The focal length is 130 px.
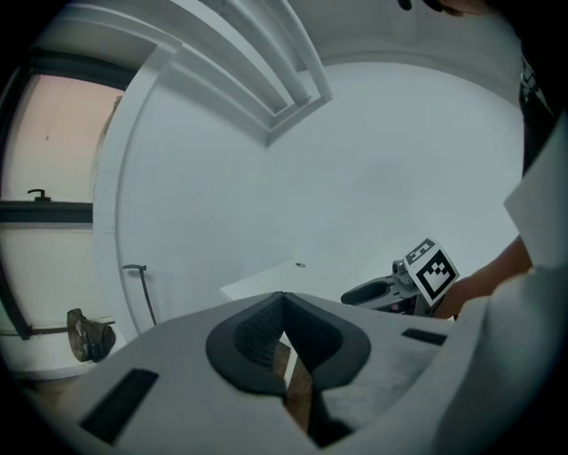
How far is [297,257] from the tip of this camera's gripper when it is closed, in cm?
86.3

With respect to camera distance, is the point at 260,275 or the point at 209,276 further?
the point at 209,276

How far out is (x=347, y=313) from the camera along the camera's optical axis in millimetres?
64

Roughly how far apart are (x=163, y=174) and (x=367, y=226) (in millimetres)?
1161

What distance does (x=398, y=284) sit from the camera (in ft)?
0.595

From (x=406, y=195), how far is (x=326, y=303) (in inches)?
34.33

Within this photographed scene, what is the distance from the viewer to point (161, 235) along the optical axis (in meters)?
0.592

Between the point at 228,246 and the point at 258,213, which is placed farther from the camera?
the point at 258,213

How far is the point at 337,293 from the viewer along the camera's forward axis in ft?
1.851

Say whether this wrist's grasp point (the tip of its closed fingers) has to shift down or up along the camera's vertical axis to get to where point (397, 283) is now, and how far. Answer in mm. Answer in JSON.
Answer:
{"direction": "down", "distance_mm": 47}

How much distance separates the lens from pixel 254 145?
994 mm

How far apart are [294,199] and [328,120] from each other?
2.183ft

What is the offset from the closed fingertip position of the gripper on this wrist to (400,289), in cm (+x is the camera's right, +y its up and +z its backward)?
(18.6, -5.0, -6.0)

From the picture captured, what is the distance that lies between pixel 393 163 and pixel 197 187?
1.182 meters

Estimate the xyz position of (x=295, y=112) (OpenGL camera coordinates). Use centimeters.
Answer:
(10.0, 101.0, -96.8)

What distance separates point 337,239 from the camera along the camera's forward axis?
809mm

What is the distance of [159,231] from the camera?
57.7 cm

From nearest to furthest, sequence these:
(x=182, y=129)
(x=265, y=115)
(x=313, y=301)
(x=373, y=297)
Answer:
(x=313, y=301)
(x=373, y=297)
(x=182, y=129)
(x=265, y=115)

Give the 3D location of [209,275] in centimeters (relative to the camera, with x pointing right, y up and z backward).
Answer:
(-56.0, -36.9, -91.4)

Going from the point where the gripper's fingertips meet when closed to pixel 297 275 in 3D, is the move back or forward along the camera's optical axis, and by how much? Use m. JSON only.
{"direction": "forward", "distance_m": 0.572}

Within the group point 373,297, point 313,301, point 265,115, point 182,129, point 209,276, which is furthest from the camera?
point 265,115

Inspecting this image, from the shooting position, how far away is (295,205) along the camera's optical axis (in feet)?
3.167

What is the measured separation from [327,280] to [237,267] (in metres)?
0.801

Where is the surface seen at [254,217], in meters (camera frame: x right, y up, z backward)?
(-0.260, 0.089, -1.168)

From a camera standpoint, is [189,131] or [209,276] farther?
[209,276]

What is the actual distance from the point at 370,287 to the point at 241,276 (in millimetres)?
1192

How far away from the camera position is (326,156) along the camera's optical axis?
2.767ft
